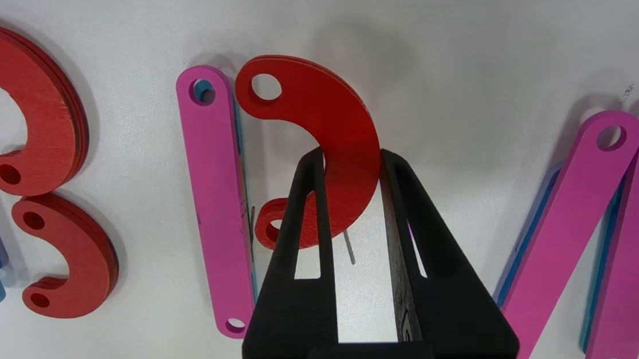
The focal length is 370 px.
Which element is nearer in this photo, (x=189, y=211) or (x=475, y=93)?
(x=475, y=93)

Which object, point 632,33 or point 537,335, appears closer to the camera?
point 632,33

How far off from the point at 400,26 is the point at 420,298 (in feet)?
0.310

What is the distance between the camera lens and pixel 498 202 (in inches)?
5.96

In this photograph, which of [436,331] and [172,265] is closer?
[436,331]

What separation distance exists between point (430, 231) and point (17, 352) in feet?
0.851

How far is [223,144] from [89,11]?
0.069 m

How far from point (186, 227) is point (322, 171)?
0.088m

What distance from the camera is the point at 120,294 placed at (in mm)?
194

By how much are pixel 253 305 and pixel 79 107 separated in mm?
114

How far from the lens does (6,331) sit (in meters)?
0.215

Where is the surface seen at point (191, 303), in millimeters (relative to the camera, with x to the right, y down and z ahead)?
(-66, 64, 192)

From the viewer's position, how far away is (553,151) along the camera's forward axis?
0.460 feet

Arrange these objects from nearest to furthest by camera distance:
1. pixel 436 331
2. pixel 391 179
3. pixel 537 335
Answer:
pixel 436 331
pixel 391 179
pixel 537 335

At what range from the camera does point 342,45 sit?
13.2 cm

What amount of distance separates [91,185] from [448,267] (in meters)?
0.158

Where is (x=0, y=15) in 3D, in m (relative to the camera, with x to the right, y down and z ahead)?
(-0.120, -0.062, 0.140)

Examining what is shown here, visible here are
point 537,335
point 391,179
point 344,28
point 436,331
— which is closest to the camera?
point 436,331

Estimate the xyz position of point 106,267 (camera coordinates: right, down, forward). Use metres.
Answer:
(-0.101, 0.042, 0.177)

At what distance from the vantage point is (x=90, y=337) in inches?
8.26

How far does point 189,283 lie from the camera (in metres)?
0.186

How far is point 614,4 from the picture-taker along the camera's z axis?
0.118 metres

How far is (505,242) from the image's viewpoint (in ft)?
0.521
